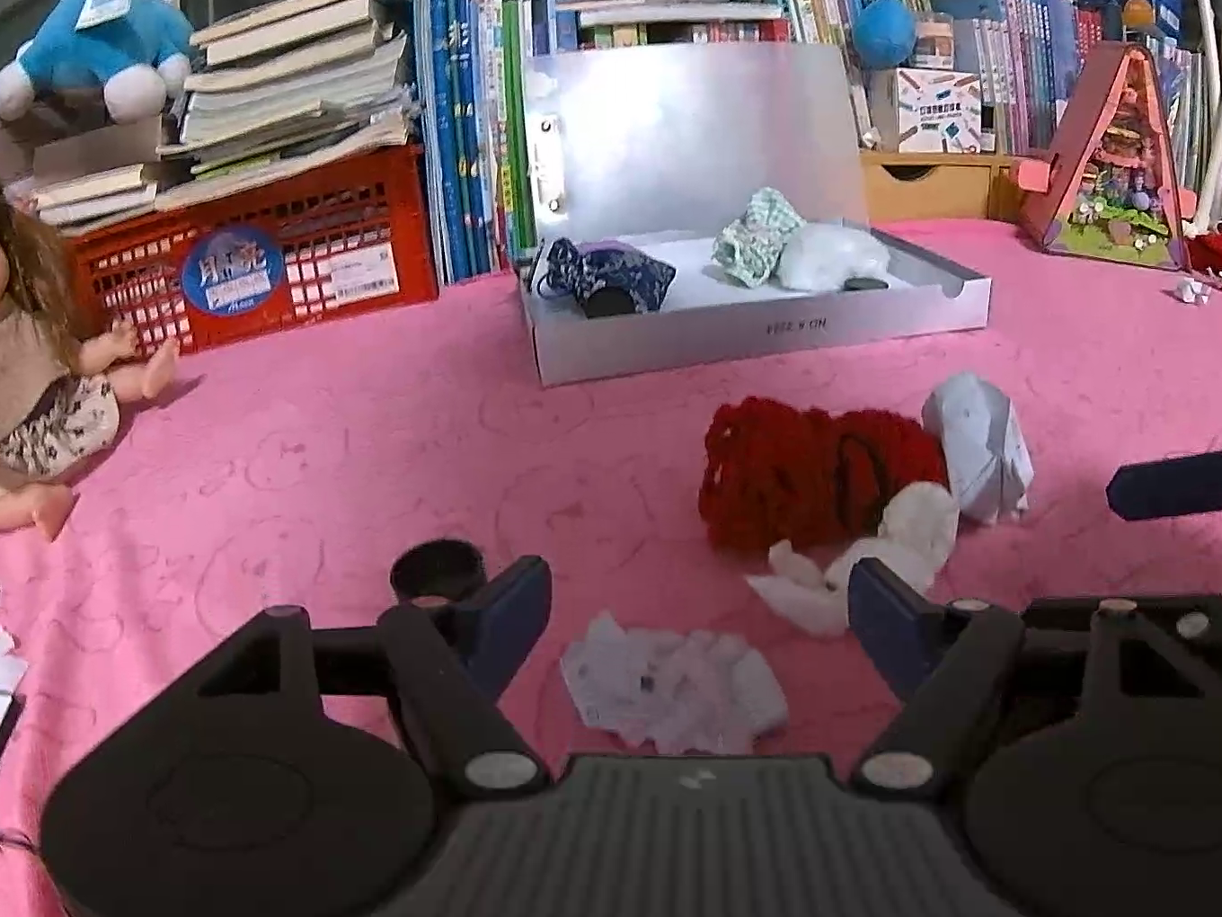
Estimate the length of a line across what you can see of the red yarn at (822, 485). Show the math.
Actual span ≈ 4.6 cm
Endpoints: (816, 546), (830, 416)
Apparent span = √((830 − 816)² + (546 − 416)²) = 131 px
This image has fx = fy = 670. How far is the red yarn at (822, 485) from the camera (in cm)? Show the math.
Distance from the camera = focal length × actual span ÷ apparent span = 670 × 4.6 ÷ 131 = 23.5 cm
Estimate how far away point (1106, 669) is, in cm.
7.2
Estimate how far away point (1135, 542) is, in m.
0.23
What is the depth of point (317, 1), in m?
0.41
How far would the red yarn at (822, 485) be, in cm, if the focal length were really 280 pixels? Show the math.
Distance from the camera = focal length × actual span ÷ apparent span = 280 × 4.6 ÷ 131 = 9.8 cm
